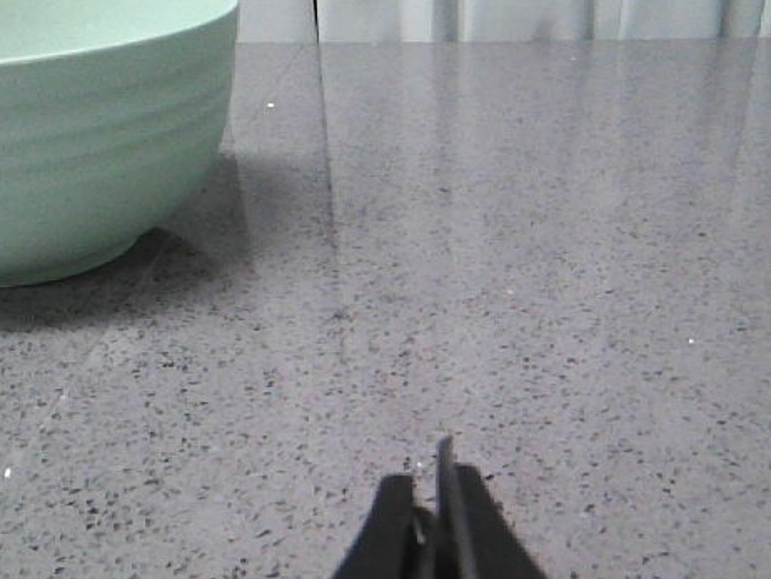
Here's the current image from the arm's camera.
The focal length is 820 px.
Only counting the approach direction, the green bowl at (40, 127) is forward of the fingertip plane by 16.5 centimetres.
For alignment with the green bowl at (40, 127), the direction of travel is left.
